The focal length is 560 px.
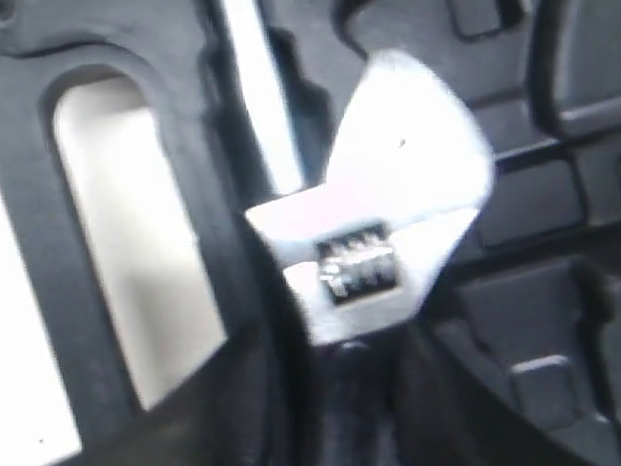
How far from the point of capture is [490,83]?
124mm

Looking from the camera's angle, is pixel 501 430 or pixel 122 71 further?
pixel 122 71

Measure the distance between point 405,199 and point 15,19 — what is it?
8.5cm

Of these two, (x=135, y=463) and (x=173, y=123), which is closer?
(x=135, y=463)

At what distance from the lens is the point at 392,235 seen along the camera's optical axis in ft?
0.347

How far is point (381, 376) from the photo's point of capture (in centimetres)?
11.1

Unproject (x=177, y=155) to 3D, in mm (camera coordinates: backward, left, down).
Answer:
(-117, 28, -16)

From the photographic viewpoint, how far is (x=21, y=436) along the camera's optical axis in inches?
5.92

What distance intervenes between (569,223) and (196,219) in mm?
84

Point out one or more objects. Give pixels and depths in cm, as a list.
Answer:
- silver adjustable wrench (394, 219): 10.6 cm

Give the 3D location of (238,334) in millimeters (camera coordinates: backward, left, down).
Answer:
(-107, 14, 19)

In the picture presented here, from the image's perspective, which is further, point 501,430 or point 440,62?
point 440,62

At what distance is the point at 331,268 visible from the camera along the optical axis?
106 mm

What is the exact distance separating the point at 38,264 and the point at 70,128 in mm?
38

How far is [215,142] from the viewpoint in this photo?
4.67 inches

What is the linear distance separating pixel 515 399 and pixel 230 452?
0.236ft

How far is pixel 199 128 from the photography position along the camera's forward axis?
0.117 metres

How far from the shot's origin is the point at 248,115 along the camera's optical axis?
0.119 m
